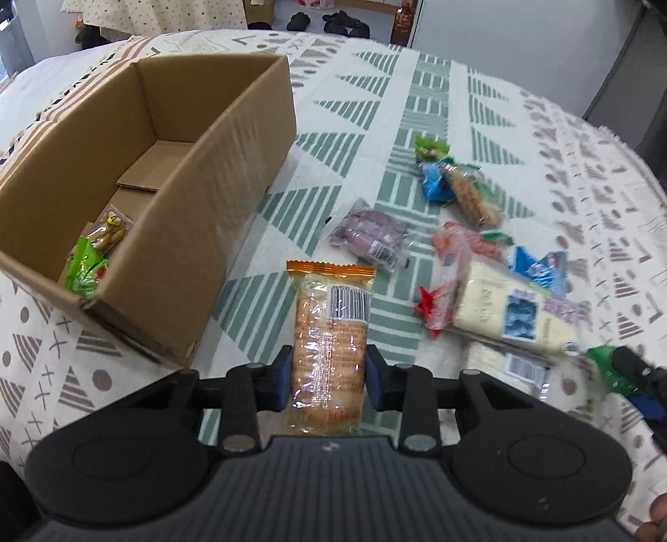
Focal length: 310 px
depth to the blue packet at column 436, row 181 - 9.2 in.
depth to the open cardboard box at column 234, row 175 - 6.0 in.
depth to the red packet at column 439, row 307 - 6.6 in.
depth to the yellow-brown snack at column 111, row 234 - 7.2 in.
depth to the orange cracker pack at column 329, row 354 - 5.3 in.
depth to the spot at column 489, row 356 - 6.4 in.
